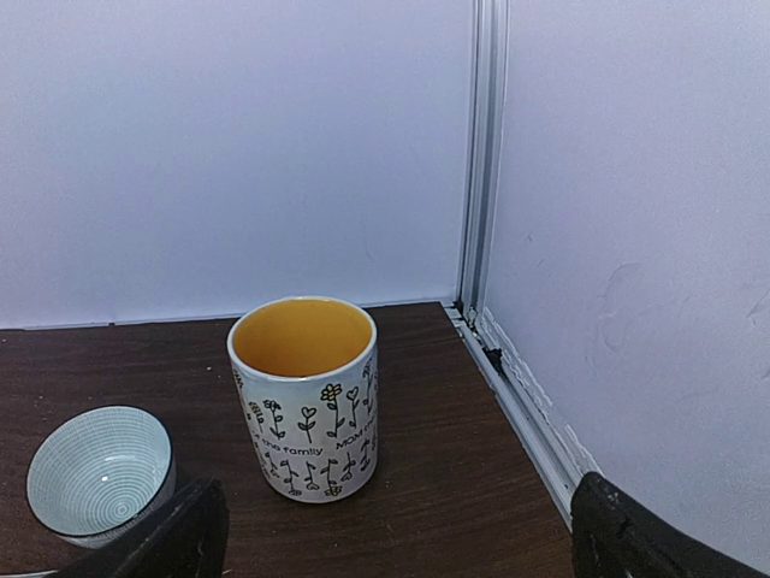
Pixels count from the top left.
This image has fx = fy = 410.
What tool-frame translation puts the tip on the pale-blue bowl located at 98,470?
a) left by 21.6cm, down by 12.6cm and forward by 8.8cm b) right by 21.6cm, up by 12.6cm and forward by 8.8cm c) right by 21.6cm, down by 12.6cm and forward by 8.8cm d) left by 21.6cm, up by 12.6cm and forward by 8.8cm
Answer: a
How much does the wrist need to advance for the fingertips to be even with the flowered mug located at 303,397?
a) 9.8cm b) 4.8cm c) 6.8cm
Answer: a
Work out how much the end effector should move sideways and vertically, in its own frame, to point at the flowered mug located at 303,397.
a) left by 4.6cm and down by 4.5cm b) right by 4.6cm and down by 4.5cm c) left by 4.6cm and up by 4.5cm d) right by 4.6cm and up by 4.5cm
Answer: a
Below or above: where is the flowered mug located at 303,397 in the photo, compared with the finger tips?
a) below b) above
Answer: b
